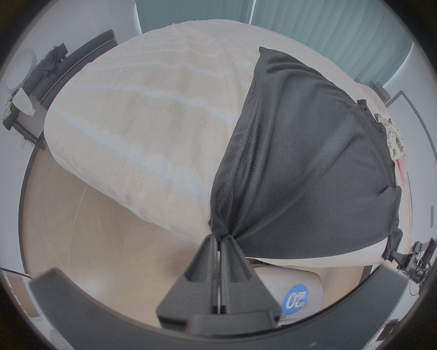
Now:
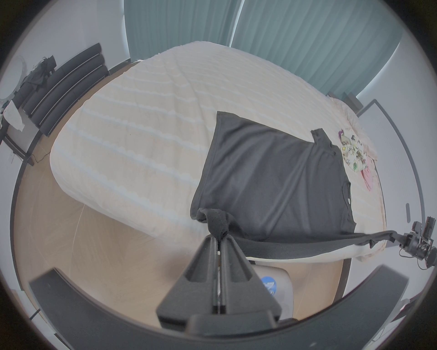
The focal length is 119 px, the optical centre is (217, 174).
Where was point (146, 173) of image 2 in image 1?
[132, 104]
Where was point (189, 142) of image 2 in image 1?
[206, 71]
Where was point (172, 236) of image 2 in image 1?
[158, 218]
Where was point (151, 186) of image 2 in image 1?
[133, 119]
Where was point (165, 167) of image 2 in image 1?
[164, 93]
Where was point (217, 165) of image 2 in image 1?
[255, 93]
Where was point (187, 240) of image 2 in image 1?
[188, 230]
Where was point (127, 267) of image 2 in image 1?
[125, 255]
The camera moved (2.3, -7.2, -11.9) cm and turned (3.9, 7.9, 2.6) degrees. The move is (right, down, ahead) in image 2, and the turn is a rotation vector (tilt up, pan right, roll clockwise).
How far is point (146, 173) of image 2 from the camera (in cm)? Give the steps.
Match in image 1: (132, 104)
Lens distortion: too large to triangulate
Depth by eye ≈ 22.0 cm
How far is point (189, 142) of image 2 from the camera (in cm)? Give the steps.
Match in image 1: (206, 71)
Lens distortion: too large to triangulate
Depth by eye ≈ 27.0 cm
